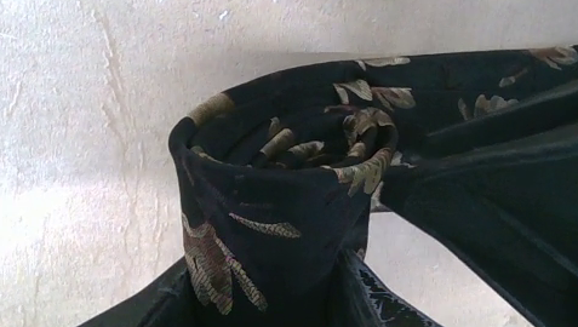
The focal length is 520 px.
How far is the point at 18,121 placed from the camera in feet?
0.61

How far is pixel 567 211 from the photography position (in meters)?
0.14

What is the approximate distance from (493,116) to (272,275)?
106 mm

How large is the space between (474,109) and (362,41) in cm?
5.4

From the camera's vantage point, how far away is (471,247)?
0.557 feet

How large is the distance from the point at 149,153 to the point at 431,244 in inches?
5.35

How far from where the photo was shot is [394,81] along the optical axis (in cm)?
20.1

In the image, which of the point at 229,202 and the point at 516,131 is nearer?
the point at 229,202

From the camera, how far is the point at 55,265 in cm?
20.6

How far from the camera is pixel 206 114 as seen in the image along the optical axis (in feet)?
0.46

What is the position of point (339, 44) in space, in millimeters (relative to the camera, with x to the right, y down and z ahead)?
(20, -46, 202)

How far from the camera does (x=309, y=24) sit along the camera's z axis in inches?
7.75

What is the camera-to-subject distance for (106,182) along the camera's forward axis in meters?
0.20

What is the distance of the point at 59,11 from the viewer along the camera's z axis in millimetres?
176

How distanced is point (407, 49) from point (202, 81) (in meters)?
0.08

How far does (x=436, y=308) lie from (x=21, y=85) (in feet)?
0.69

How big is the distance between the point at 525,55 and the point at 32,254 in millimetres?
215

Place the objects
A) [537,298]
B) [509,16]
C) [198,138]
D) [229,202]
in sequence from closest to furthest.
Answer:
1. [229,202]
2. [198,138]
3. [537,298]
4. [509,16]

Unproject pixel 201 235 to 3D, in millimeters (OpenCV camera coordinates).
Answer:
(-19, 16, 116)

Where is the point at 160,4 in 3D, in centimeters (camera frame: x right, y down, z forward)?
(-4.5, -5.5, 18.3)

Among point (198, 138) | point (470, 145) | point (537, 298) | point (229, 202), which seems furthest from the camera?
point (470, 145)

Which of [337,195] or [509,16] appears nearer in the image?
[337,195]

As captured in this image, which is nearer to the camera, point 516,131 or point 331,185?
point 331,185
